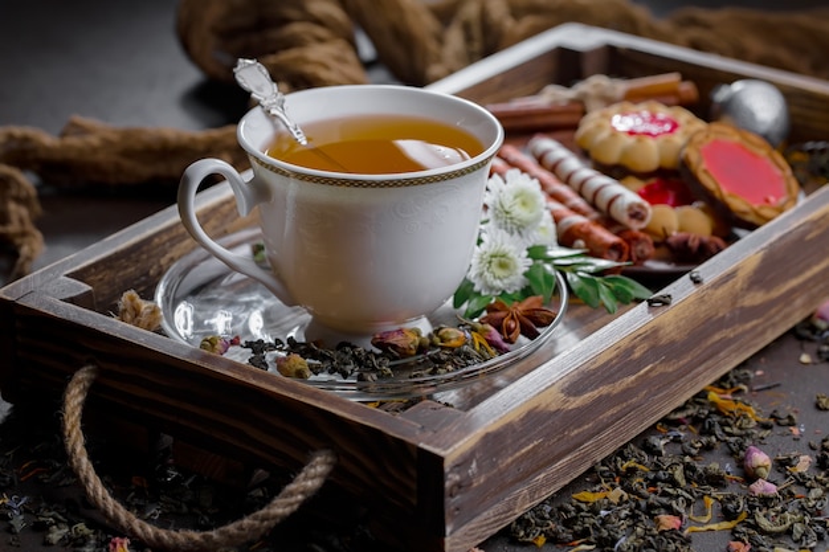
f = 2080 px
Input: Do you think the glazed cookie @ (x=637, y=135) or the star anise @ (x=518, y=318) is closer to the camera?
Output: star anise
Input: Camera distance of the teacup handle @ (x=244, y=208) in cm? Leave out the unit.
Output: 76.1
Input: From this vantage point, how far off is the silver spoon in cup @ (x=272, y=101) in cm? Leave out the unit.
Output: 79.2
Input: Determine whether the striped wafer roll @ (x=591, y=183) is positioned at a distance of less than 45 cm from the camera.
Output: no
